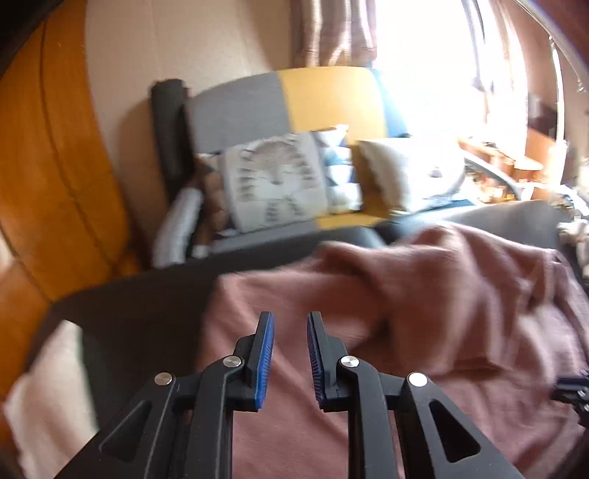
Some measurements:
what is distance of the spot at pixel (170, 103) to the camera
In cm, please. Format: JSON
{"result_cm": 67.8}
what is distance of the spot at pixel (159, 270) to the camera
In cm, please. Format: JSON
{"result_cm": 39.7}
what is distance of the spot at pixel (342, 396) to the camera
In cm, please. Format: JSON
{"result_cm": 6.7}
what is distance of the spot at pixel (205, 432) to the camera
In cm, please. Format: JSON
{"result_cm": 4.6}
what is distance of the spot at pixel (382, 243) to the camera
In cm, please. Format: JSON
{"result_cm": 35.3}
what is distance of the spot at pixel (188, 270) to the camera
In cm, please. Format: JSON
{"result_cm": 38.1}
